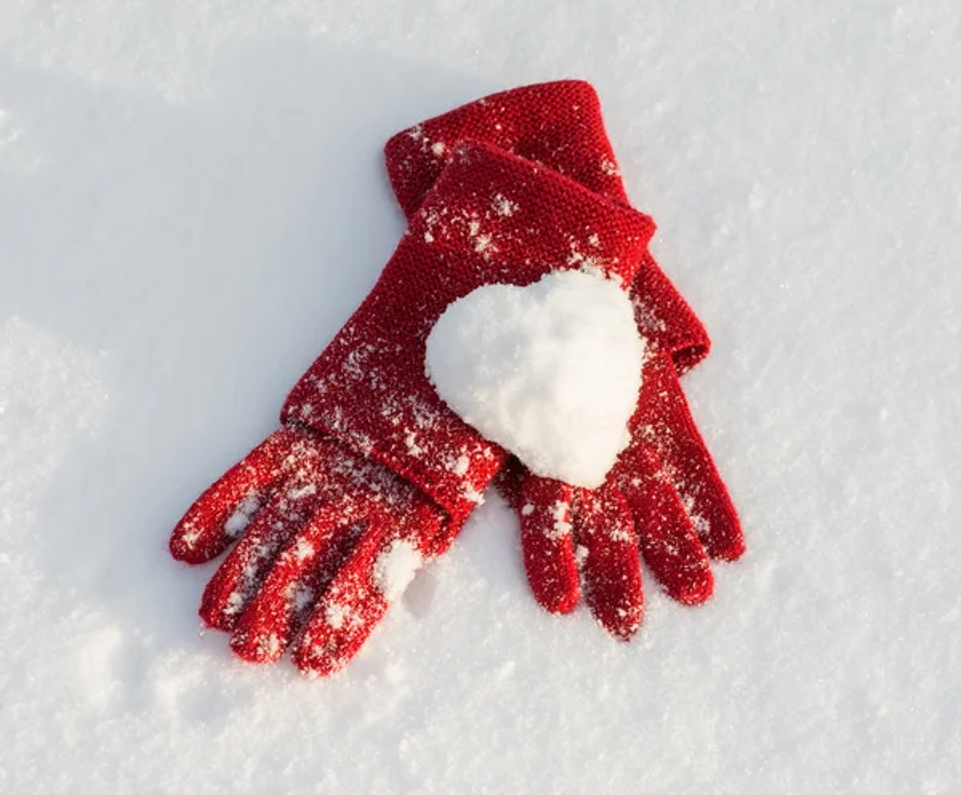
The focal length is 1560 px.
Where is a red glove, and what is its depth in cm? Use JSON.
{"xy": [665, 431], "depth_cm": 67.8}
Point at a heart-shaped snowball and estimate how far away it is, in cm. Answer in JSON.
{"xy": [543, 371], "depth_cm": 63.9}
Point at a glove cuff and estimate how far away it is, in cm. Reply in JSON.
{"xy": [418, 290], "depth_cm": 67.3}
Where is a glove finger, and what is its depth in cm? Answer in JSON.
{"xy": [689, 460], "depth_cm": 67.5}
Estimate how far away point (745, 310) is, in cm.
70.4
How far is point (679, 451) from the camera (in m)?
0.676
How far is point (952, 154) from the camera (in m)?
0.719
